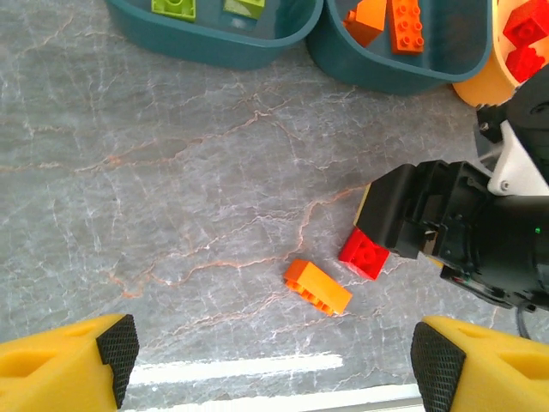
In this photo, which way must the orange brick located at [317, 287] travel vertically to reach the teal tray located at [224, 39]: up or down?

up

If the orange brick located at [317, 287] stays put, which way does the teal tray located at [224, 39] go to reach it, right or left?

right

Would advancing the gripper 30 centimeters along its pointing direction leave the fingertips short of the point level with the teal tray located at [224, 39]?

nope

